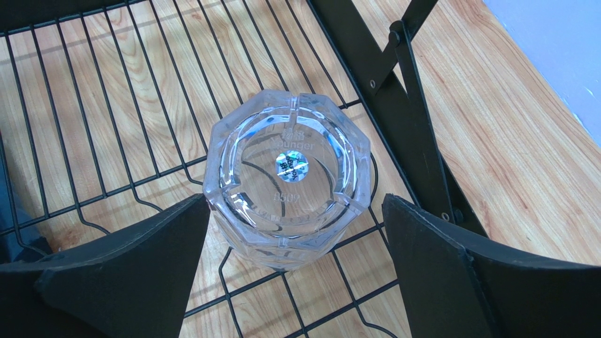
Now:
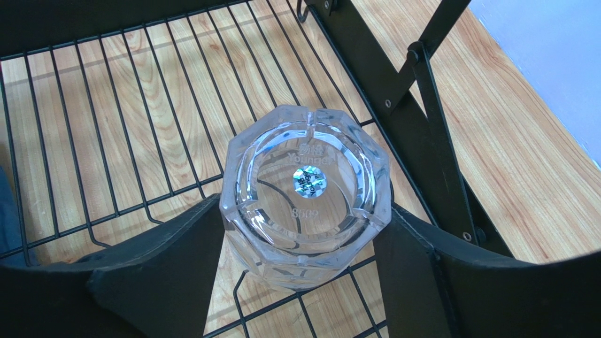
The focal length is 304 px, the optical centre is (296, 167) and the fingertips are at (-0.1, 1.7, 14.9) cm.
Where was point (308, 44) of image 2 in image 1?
[295, 21]
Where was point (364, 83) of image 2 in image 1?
[350, 62]
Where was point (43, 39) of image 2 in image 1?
[24, 18]
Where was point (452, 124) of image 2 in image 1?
[436, 85]
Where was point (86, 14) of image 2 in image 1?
out of view
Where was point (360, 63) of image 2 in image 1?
[345, 38]
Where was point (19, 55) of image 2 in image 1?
[1, 34]
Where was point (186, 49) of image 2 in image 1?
[170, 26]
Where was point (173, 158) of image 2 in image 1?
[160, 139]
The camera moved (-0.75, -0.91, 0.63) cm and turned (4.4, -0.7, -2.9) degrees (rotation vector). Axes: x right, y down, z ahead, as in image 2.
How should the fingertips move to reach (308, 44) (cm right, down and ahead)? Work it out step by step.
Same point in image 1: (295, 21)
Lens distortion: small
Corrected for the turn = (295, 21) rotated by (-4.4, 0.7, 2.9) degrees = (305, 49)
Shift in y = 49 - 44 = 5 px, too small to triangulate
Estimated depth: about 27.4 cm
Right of the camera = (x - centre x) * depth / focal length = (308 - 296) * 27.4 / 304 = 1.1 cm
Down from the camera = (y - centre y) * depth / focal length = (44 - 167) * 27.4 / 304 = -11.1 cm
From the fingertips = (right, down, depth) - fingertips = (1.1, -11.1, 27.4) - (-0.1, 1.7, 14.9) = (1.2, -12.8, 12.5) cm
Between the fingers? no
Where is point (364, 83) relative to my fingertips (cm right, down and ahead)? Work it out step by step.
Same point in image 1: (350, 62)
Lens distortion: small
Corrected for the turn = (350, 62) rotated by (-4.4, 0.7, 2.9) degrees = (357, 90)
Shift in x = 357 - 364 = -7 px, too small to triangulate
Estimated depth: about 23.1 cm
Right of the camera = (x - centre x) * depth / focal length = (364 - 296) * 23.1 / 304 = 5.2 cm
Down from the camera = (y - centre y) * depth / focal length = (83 - 167) * 23.1 / 304 = -6.4 cm
From the fingertips = (right, down, depth) - fingertips = (5.2, -6.4, 23.1) - (-0.1, 1.7, 14.9) = (5.3, -8.1, 8.2) cm
Between the fingers? no
